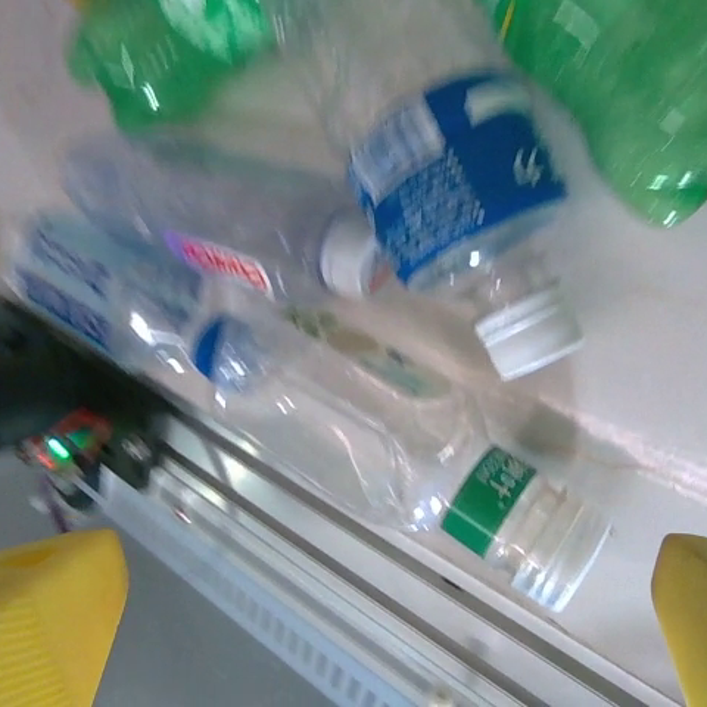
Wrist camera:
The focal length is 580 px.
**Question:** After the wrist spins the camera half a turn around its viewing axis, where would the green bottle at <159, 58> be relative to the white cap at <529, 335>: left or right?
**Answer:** right

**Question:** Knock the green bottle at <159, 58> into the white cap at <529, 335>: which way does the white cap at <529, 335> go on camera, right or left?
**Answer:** right

